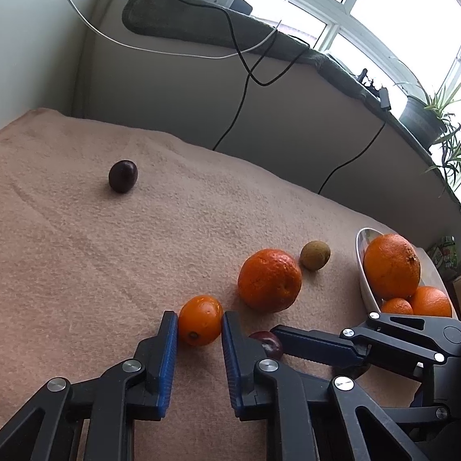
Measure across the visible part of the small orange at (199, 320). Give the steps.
Physical size ≈ 2.6 cm
Edge pixels: (197, 345), (202, 294)
Size in the image = sqrt((202 - 197)^2 + (345 - 294)^2) = 51 px
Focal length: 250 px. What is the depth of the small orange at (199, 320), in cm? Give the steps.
Depth = focal length * physical size / size in the image = 250 * 2.6 / 51 = 12.7 cm
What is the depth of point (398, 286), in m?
0.175
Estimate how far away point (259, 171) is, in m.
0.282
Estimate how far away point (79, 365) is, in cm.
9.7
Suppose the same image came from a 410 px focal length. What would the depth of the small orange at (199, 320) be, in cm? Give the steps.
Depth = focal length * physical size / size in the image = 410 * 2.6 / 51 = 20.9 cm
